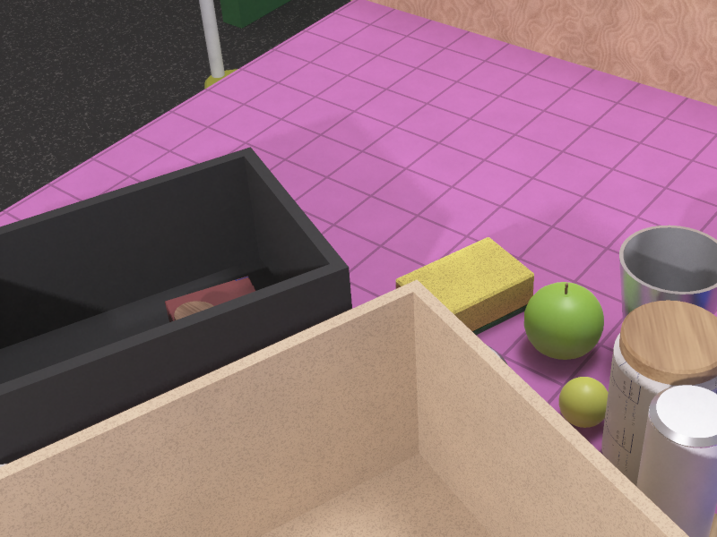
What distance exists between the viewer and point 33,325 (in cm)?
96.4

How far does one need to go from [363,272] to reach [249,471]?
31.8 cm

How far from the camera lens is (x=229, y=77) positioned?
4.342 ft

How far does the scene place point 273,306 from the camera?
0.824 meters

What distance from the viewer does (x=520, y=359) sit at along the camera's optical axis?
36.10 inches

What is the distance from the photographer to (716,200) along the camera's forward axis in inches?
42.23

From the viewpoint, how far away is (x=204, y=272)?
1.021 m

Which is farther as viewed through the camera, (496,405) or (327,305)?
(327,305)

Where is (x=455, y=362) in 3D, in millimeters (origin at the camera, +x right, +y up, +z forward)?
(65, -63, 718)

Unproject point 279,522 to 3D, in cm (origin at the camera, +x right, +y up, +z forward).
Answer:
(-5.8, -18.7, 79.1)

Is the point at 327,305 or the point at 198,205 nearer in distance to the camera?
the point at 327,305

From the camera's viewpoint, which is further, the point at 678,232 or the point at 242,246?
the point at 242,246

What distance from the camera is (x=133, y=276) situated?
98.5cm

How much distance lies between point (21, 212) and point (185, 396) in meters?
0.537

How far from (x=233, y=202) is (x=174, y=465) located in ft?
1.138

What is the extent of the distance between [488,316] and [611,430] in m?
0.181

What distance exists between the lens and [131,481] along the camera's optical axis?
68.6 centimetres
